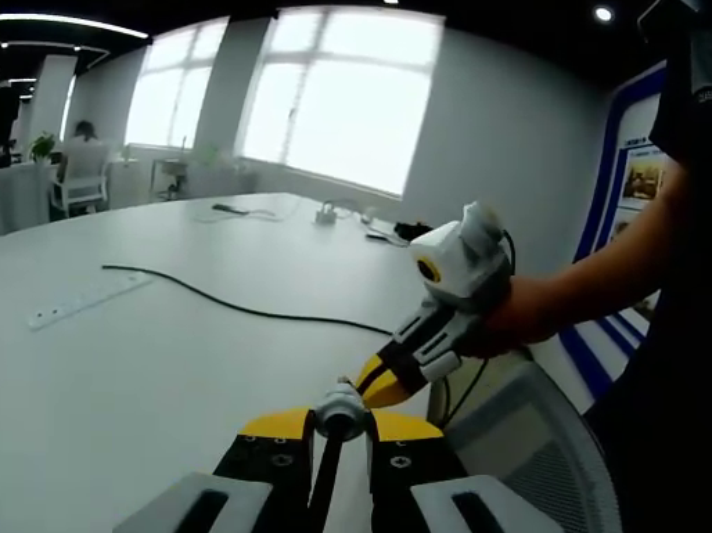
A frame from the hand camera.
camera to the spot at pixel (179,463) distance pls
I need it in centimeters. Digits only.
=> 21
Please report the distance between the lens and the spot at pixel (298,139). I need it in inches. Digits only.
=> 100
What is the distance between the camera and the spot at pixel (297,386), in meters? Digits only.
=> 0.38
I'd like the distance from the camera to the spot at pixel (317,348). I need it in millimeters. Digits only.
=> 482
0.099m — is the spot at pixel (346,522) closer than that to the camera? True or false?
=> False
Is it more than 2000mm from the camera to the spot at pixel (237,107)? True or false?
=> True
